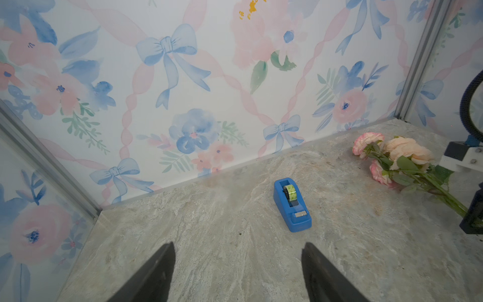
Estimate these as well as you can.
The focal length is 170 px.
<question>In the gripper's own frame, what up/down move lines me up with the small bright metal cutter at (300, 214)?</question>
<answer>0.188 m down</answer>
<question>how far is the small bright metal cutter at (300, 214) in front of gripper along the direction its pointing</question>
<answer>Approx. 0.209 m</answer>
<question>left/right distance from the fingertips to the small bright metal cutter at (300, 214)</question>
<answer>0.136 m to the right</answer>
